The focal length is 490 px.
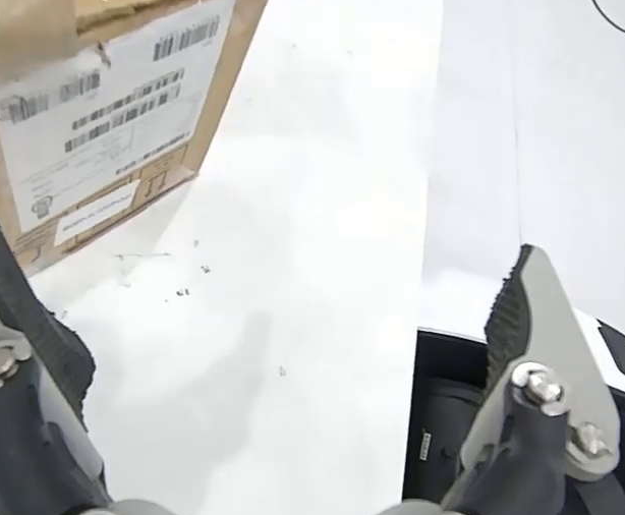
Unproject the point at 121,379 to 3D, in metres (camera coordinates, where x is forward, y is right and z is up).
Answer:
(0.261, -0.104, -0.066)

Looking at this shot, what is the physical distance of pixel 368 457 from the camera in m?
0.30

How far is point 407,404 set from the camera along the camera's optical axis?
32.6 cm

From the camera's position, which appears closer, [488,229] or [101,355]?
[101,355]

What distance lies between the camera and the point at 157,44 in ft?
0.56

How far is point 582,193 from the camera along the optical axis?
5.332ft

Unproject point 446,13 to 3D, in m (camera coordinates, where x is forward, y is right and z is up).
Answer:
(1.749, 0.488, 0.884)

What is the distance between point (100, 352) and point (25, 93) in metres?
0.16

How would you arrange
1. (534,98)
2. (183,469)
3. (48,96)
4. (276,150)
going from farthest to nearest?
1. (534,98)
2. (276,150)
3. (183,469)
4. (48,96)

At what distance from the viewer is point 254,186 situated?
0.34 metres

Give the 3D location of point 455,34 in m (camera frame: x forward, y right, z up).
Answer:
(1.718, 0.509, 0.792)

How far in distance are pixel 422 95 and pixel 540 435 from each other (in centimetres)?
41.4

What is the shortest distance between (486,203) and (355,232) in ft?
3.87

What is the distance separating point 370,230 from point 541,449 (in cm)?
29.0

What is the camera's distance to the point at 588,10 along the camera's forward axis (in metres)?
2.18

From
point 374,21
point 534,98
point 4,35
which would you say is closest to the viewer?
point 4,35

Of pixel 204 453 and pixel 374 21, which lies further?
pixel 374 21

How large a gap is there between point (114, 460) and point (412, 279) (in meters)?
0.23

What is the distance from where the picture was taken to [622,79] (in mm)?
2023

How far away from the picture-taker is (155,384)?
268 millimetres

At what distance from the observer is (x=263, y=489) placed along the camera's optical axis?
27.2cm

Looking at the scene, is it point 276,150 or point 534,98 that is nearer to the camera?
point 276,150

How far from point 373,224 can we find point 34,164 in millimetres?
248
